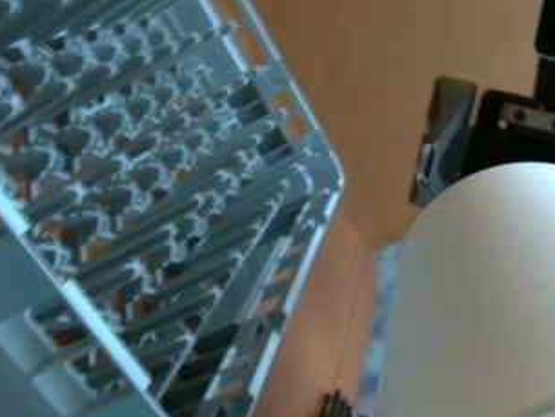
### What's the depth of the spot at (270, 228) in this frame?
The spot at (270, 228) has a depth from the camera of 640 mm.

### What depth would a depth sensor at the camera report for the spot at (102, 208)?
The distance from the camera to the spot at (102, 208) is 477 mm.

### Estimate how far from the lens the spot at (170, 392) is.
The estimated depth of the spot at (170, 392) from the camera is 438 mm.

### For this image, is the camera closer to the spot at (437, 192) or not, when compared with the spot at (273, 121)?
Yep

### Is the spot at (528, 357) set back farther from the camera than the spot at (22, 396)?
Nope

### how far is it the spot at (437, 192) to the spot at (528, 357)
The estimated distance from the spot at (528, 357) to the spot at (437, 192) is 197 mm.

